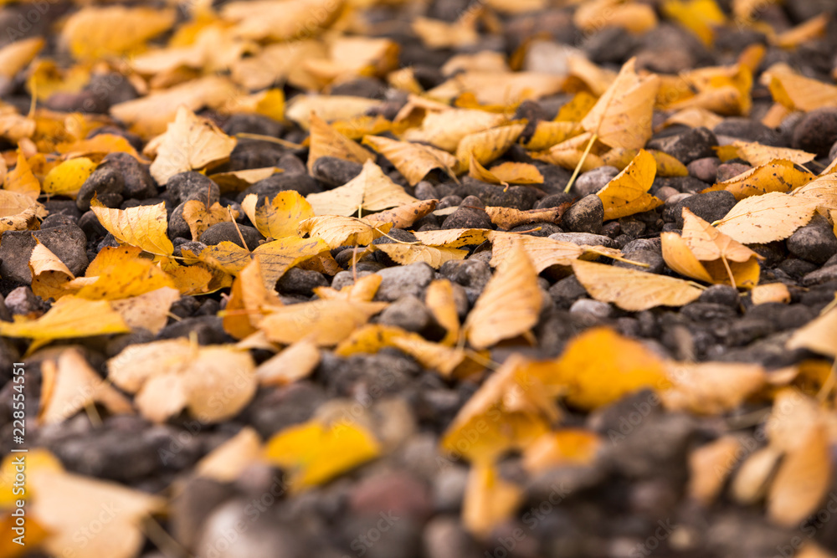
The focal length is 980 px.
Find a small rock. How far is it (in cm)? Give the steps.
Location: (687, 145)
Edge pixels: (647, 146), (717, 143)
Apparent span = sqrt((717 - 647)**2 + (146 - 143)**2) = 70 px
Actual span ~ 3.3 cm
Distance from the camera = focal length * actual span / apparent span = 980 * 3.3 / 70 = 46.2 cm
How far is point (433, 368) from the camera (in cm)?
32.6
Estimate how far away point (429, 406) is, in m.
0.308
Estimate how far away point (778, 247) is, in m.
0.389
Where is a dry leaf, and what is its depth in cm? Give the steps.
Location: (184, 379)
Edge pixels: (109, 371), (254, 386)
Apparent span = sqrt((254 - 109)**2 + (386 - 371)**2) = 146 px
Actual span ~ 4.7 cm
Distance from the camera = focal length * actual span / apparent span = 980 * 4.7 / 146 = 31.5 cm
